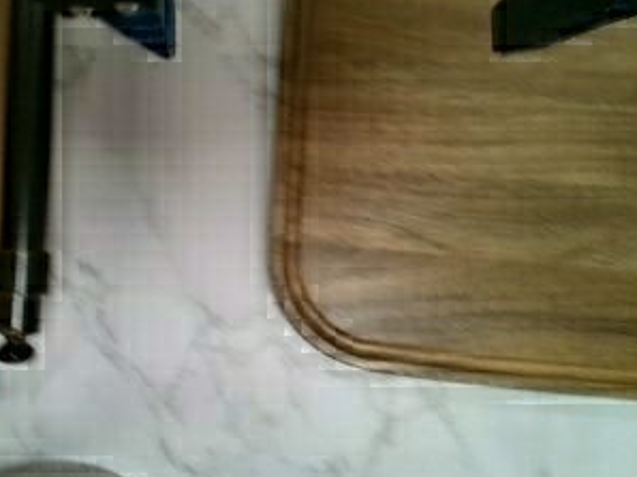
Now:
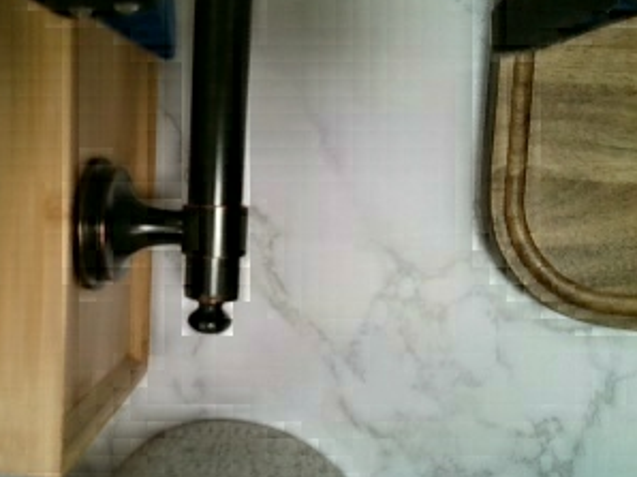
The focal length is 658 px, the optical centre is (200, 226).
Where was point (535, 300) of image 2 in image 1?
[317, 349]
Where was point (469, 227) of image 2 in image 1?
[262, 284]
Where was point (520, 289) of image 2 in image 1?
[306, 340]
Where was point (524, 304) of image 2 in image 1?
[311, 352]
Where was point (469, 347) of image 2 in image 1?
[267, 390]
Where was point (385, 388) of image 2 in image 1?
[198, 428]
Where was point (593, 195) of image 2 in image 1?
[356, 258]
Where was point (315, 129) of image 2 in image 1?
[140, 201]
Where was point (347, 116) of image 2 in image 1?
[166, 191]
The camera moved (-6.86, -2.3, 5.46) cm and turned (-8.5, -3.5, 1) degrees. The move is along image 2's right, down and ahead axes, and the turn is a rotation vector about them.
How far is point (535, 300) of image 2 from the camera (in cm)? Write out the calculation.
In image 1: (317, 349)
Lens distortion: small
Corrected for the turn = (317, 349) rotated by (8.5, 3.5, -1) degrees = (358, 249)
Shift in x = 358 − 535 = -177 px
Pixels from centre = 358 − 200 = 158 px
Depth = (focal length × move right − pixels from centre × move ahead) ÷ shift = (658 × (-6.86) − 158 × 5.46) ÷ (-177) = (-4513.88 − 862.68) ÷ (-177) = -5376.56 ÷ (-177) = 30.4 cm
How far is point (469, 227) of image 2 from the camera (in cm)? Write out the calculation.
In image 1: (262, 284)
Lens distortion: small
Corrected for the turn = (262, 284) rotated by (8.5, 3.5, -1) degrees = (303, 185)
Shift in x = 303 − 469 = -166 px
Pixels from centre = 303 − 200 = 103 px
Depth = (focal length × move right − pixels from centre × move ahead) ÷ shift = (658 × (-6.86) − 103 × 5.46) ÷ (-166) = (-4513.88 − 562.38) ÷ (-166) = -5076.26 ÷ (-166) = 30.6 cm
